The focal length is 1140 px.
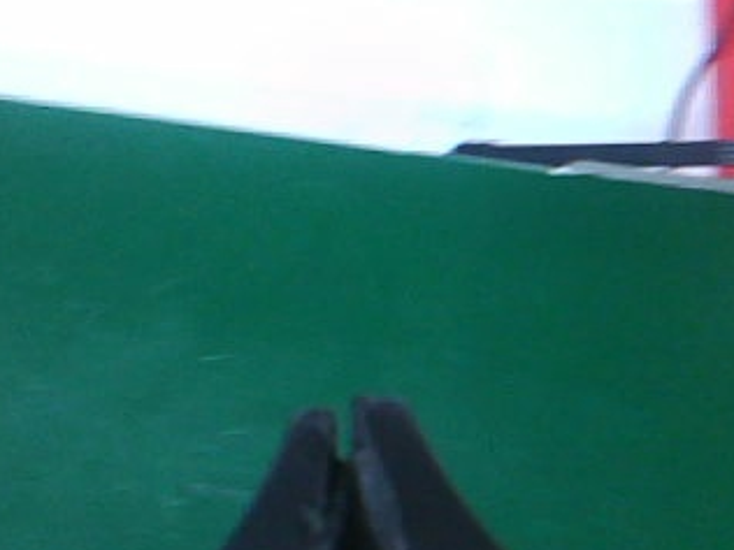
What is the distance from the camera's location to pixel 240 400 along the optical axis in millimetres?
321

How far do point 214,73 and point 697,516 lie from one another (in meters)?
0.259

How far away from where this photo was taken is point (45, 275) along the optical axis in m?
0.340

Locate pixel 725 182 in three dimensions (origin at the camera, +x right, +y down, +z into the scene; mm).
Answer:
(110, -29, 355)

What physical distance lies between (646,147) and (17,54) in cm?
26.0

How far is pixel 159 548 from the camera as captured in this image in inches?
11.88

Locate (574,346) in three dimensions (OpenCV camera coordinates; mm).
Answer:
(59, 20, 329)

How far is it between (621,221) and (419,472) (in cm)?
26.2

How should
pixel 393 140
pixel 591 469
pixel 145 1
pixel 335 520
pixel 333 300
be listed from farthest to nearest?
pixel 145 1 > pixel 393 140 > pixel 333 300 > pixel 591 469 > pixel 335 520

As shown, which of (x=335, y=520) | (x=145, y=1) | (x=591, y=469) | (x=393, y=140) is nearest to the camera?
(x=335, y=520)

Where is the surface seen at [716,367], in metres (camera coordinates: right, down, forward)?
(0.097, 0.026, 0.326)

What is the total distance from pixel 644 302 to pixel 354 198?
0.300 ft

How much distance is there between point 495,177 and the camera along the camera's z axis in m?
0.355

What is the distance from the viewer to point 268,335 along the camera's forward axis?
0.330 metres

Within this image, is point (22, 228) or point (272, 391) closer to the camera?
point (272, 391)

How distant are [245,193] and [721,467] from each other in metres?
0.157

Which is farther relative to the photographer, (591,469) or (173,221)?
(173,221)

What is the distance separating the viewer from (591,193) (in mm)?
352

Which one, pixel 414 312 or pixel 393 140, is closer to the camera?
pixel 414 312

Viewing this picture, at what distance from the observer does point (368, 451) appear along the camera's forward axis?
0.101 metres

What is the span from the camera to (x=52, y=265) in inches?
13.44

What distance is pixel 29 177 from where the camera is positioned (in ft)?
1.167

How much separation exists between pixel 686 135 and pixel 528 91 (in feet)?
0.207
